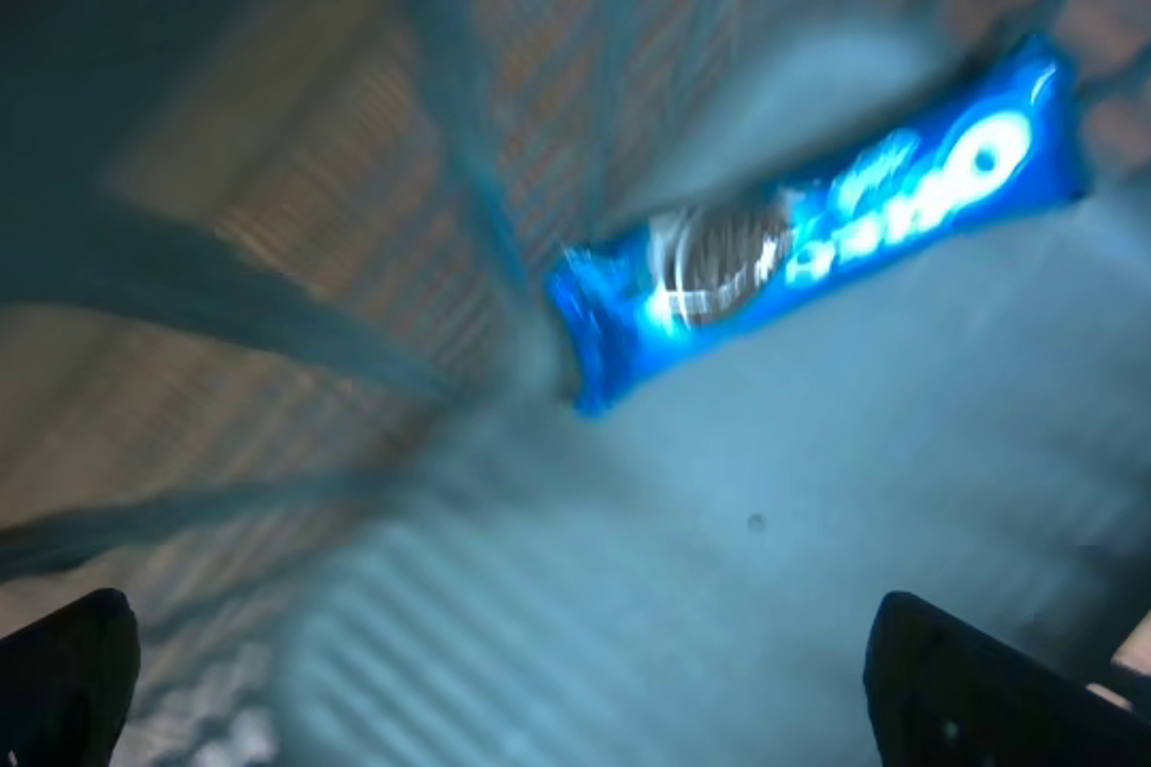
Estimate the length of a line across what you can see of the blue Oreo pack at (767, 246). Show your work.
Actual size ≈ 18.0 cm
Edges: (570, 335), (1074, 109)
Apparent size = sqrt((1074 - 570)^2 + (335 - 109)^2) = 552 px
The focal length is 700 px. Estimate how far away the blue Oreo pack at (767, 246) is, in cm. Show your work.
Distance from the camera = focal length * actual size / apparent size = 700 * 18.0 / 552 = 22.8 cm
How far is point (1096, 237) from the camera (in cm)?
25.3
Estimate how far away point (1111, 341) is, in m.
0.256
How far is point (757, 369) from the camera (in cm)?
26.2
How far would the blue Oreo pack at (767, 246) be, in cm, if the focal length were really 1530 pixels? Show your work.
Distance from the camera = focal length * actual size / apparent size = 1530 * 18.0 / 552 = 49.9 cm
